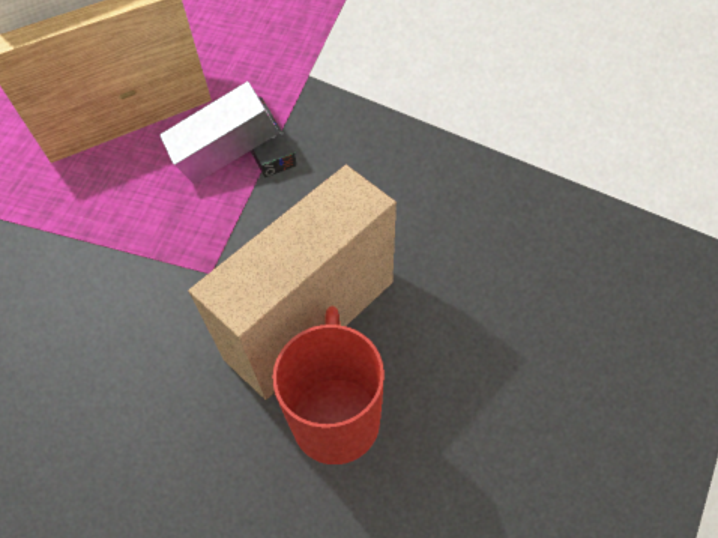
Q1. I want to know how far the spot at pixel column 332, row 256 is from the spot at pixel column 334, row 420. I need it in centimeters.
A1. 15.2

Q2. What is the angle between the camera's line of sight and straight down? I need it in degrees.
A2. 32

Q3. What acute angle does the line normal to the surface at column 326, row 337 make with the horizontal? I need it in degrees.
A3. 1

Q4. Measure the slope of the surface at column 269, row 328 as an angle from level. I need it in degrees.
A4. 90

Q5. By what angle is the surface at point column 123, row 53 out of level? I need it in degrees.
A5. 90

